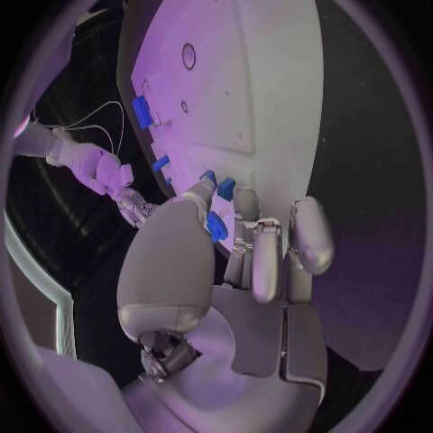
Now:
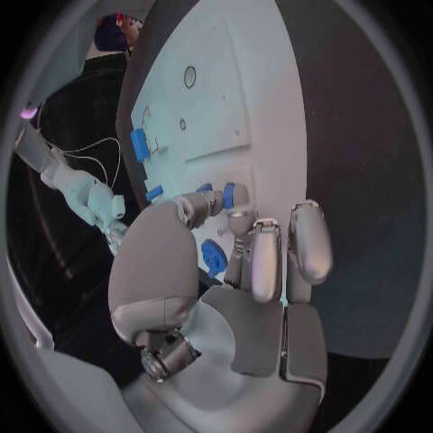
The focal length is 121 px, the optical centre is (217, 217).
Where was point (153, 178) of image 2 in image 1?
[159, 145]
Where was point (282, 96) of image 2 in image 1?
[296, 113]
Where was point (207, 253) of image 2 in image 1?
[210, 223]
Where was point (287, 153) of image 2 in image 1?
[289, 173]
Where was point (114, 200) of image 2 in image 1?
[122, 170]
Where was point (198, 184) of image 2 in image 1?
[202, 169]
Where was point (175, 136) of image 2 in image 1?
[178, 116]
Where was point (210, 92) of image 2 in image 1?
[212, 81]
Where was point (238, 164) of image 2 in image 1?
[240, 164]
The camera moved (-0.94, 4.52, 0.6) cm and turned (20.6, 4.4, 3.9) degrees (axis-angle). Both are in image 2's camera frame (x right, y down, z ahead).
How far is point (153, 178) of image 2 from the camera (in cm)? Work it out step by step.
In image 1: (159, 145)
Lens distortion: too large to triangulate
Depth by eye ≈ 28.9 cm
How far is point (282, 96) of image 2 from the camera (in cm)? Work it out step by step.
In image 1: (296, 113)
Lens distortion: too large to triangulate
Depth by eye ≈ 7.2 cm
